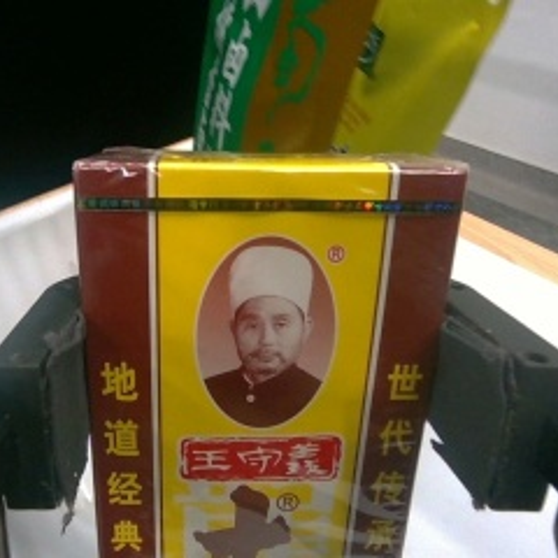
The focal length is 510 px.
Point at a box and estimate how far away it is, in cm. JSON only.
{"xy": [266, 261], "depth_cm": 7.5}
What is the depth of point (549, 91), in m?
1.398
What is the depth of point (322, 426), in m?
0.084
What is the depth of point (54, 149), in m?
1.306
